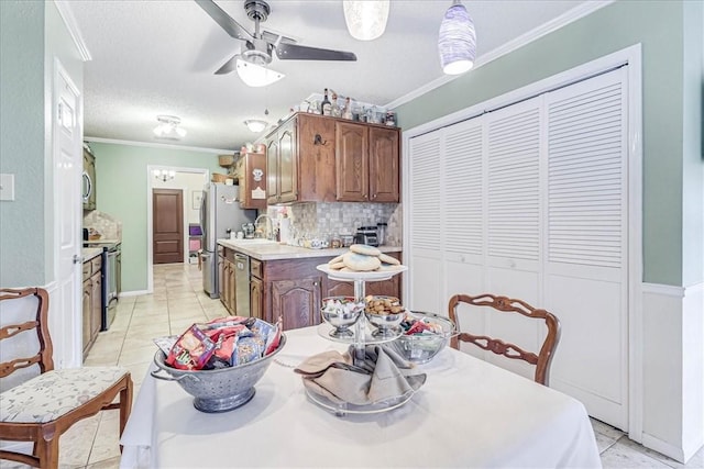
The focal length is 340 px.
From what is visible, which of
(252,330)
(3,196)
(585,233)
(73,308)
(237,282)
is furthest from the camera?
(237,282)

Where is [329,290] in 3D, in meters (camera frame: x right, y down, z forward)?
(-0.20, 0.51, 3.04)

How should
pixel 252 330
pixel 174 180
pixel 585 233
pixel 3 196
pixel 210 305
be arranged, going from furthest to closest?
pixel 174 180 → pixel 210 305 → pixel 585 233 → pixel 3 196 → pixel 252 330

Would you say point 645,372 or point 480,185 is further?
point 480,185

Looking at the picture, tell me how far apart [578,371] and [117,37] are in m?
3.83

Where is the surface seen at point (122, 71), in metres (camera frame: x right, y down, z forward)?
(-2.00, -1.42, 2.94)

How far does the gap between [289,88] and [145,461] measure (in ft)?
10.1

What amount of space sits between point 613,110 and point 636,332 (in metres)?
1.25

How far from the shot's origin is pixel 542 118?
2277 mm

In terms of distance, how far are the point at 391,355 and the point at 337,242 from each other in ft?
8.61

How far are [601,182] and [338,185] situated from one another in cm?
210

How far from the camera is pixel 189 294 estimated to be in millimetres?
5516

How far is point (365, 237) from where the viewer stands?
11.7 feet

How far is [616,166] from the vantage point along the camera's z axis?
191 centimetres

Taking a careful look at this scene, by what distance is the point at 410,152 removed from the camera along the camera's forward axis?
11.6 feet

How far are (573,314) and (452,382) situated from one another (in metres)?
1.63

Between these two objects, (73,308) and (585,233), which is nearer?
(585,233)

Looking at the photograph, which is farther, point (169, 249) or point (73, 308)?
point (169, 249)

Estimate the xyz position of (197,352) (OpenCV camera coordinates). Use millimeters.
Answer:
(-344, 262, 749)

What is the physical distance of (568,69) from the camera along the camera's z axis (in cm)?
213

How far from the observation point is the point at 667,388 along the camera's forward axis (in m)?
1.73

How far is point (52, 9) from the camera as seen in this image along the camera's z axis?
74.8 inches

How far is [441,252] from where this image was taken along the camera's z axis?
3.13 meters
